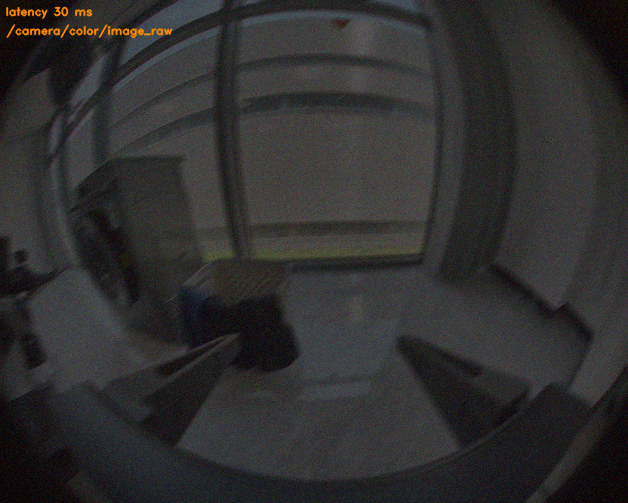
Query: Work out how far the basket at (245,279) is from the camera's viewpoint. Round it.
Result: 73 centimeters
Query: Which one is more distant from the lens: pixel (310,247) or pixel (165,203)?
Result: pixel (310,247)
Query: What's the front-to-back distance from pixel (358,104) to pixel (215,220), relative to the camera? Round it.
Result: 29 centimeters
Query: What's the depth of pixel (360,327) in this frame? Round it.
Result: 76 centimeters
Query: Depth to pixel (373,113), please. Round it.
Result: 89 centimeters
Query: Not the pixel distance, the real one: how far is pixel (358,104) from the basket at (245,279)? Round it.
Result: 122 centimeters
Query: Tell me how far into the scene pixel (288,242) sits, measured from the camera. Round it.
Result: 127 centimeters
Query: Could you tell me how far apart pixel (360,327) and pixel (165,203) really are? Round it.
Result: 104 centimeters
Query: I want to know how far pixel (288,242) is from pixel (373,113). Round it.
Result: 108 centimeters
